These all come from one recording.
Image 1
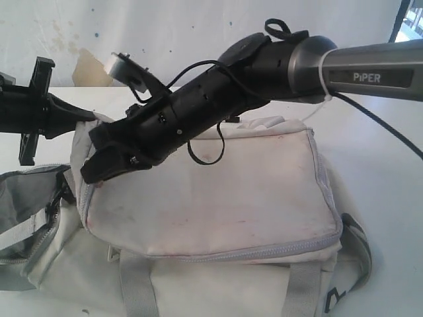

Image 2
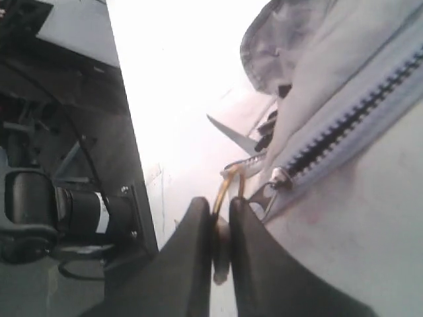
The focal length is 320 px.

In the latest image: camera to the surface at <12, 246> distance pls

Close to 0.313 metres.

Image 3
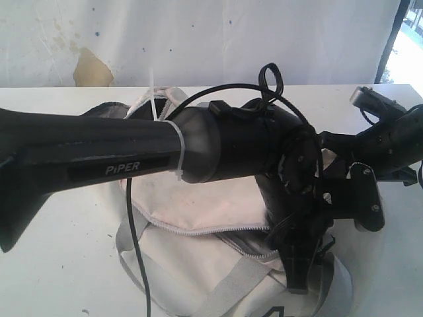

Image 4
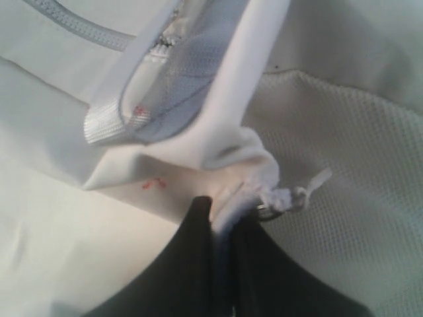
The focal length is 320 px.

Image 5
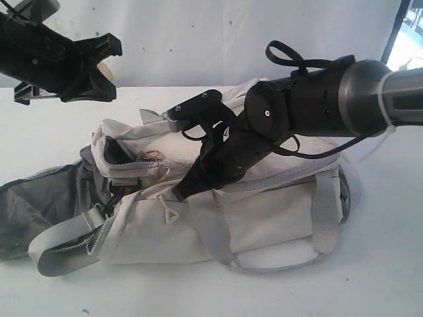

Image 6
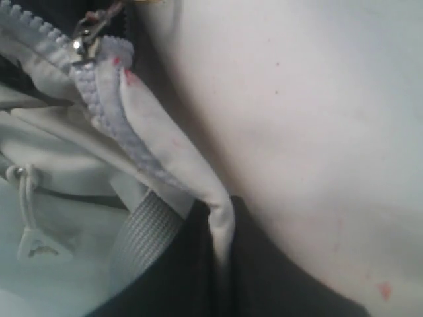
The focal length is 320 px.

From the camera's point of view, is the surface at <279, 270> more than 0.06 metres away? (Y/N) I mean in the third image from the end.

Y

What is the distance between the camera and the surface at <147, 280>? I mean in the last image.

About 0.070 metres.

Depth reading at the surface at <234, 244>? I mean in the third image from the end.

0.087 metres.

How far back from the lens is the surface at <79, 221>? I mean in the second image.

It's 0.366 metres away.

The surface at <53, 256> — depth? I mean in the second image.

Maybe 0.367 metres.

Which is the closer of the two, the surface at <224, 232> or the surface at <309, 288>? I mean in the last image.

Pretty sure it's the surface at <309, 288>.

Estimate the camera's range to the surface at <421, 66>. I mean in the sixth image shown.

Somewhere near 0.144 metres.

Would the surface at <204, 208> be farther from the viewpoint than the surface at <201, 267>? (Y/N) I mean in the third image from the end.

Y

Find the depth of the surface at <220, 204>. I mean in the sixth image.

Close to 0.108 metres.

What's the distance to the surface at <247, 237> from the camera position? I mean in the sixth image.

About 0.088 metres from the camera.

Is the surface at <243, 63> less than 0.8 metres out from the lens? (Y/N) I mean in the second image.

Y

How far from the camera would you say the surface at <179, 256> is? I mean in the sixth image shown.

Its depth is about 0.081 metres.

